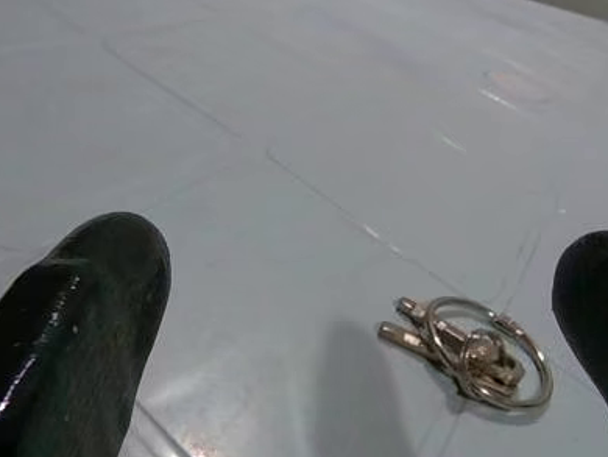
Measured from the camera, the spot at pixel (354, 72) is 37 cm away.
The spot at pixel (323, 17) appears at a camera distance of 45 cm.
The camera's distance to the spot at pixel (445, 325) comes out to 18 cm.
